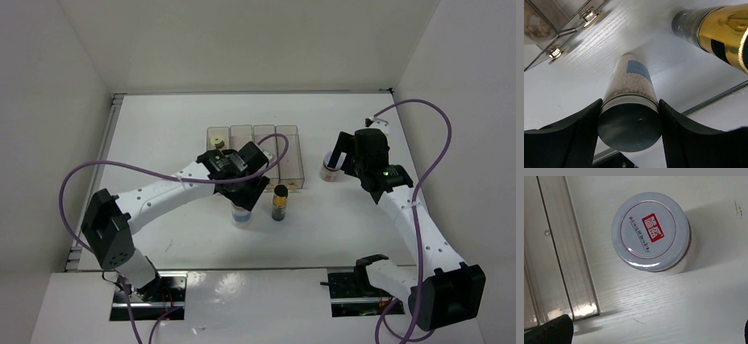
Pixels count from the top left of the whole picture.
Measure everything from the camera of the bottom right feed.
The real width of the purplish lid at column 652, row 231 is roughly 60mm.
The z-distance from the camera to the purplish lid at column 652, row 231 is 228mm.
